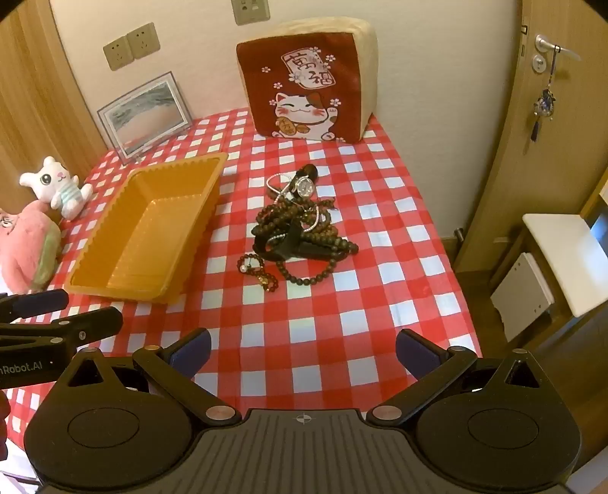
Which has the larger distance to the camera, the wristwatch at (298, 231) or the red-and-white checked tablecloth at (342, 323)? Return JSON.

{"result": "wristwatch"}

Find the distance between point (468, 338) and the camera. Report lengths in inches. Return JSON.

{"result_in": 10.3}

So is point (441, 246) further from the camera than 18in, would you say? Return JSON.

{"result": false}

Please tell me whether point (60, 305) or point (475, 54) is farther from the camera. Return JSON.

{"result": "point (475, 54)"}

